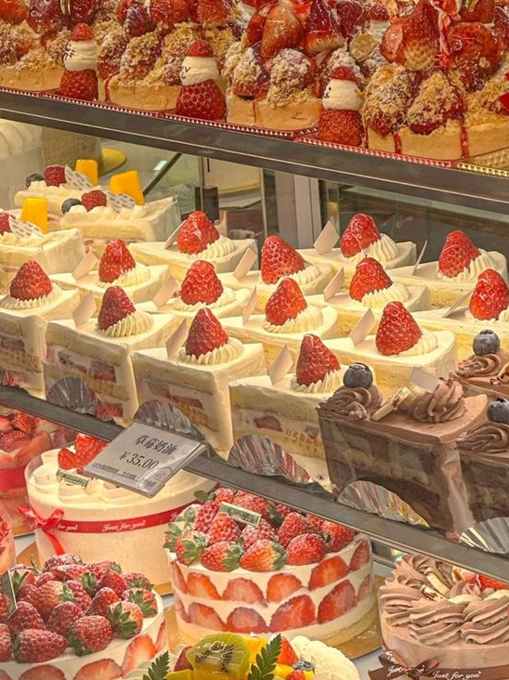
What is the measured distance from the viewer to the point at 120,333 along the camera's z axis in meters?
2.45

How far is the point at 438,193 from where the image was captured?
5.73 feet

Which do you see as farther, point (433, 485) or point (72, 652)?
point (72, 652)

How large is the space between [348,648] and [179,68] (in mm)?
1270

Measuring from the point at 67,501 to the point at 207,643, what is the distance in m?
0.68

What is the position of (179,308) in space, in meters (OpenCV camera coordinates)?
(-0.13, -0.05, 2.51)

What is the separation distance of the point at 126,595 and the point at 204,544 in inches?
7.2

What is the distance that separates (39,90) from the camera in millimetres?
2408

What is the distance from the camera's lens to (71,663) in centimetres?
267

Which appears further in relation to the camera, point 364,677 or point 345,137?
point 364,677

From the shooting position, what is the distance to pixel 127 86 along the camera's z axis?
7.33 ft

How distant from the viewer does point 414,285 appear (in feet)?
7.84

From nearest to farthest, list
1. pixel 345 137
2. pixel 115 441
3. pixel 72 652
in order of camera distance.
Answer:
pixel 345 137 → pixel 115 441 → pixel 72 652

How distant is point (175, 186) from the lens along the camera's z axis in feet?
10.1

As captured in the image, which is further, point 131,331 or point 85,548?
point 85,548

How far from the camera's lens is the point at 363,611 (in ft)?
9.53

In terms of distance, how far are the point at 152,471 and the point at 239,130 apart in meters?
0.52

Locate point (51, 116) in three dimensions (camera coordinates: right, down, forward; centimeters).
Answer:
(-33, -36, 232)

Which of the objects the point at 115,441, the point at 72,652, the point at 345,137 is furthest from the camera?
the point at 72,652

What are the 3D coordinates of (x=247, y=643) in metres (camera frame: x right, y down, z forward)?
(-0.01, 0.54, 2.56)

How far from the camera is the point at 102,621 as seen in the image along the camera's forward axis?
2715 millimetres

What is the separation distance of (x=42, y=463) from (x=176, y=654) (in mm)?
633

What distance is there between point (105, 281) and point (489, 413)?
988 millimetres
